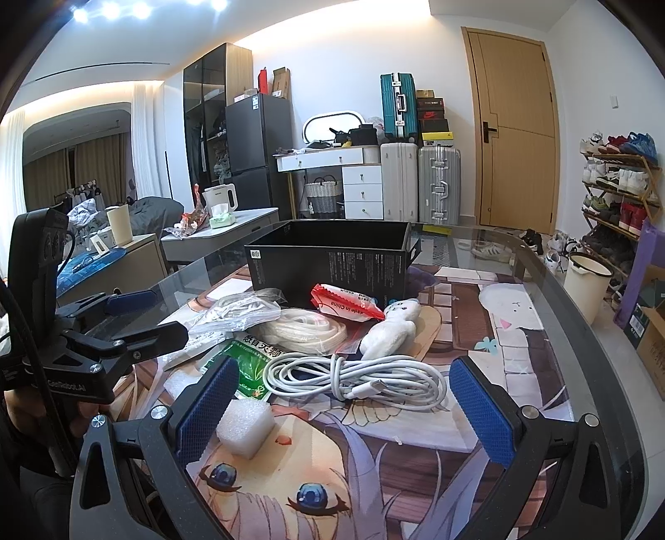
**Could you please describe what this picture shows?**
It shows a glass table with an anime-style print, holding coiled pale cables, packets, a small white plush toy and a black box, with gripper jaws in front and a room with suitcases, a door and a shoe rack behind.

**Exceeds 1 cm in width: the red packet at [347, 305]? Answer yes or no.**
Yes.

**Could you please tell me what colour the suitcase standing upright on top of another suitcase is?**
It is teal.

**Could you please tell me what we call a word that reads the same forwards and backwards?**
It is called a palindrome.

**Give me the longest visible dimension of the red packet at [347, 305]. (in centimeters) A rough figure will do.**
6

